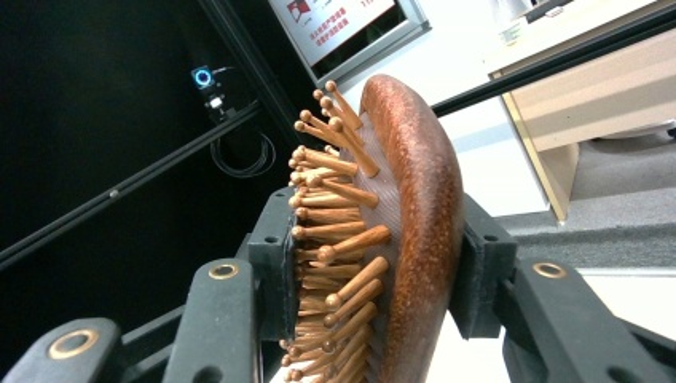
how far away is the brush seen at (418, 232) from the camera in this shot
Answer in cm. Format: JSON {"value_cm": 7}
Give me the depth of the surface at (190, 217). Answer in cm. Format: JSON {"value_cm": 130}
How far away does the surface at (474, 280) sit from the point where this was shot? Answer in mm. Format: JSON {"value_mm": 86}
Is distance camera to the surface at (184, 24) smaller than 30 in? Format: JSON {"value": false}
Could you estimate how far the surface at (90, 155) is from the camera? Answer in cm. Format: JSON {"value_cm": 111}
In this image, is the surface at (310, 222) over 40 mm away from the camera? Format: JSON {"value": true}
